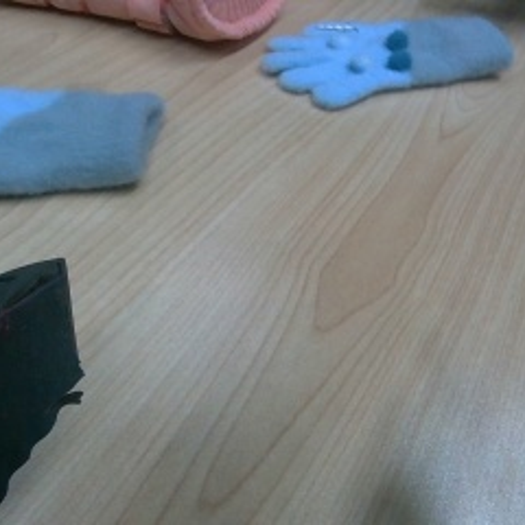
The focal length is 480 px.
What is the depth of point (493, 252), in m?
0.171
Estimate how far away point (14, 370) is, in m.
0.072
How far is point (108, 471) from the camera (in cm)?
11.3
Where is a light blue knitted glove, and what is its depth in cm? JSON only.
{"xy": [348, 60], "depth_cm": 25.3}
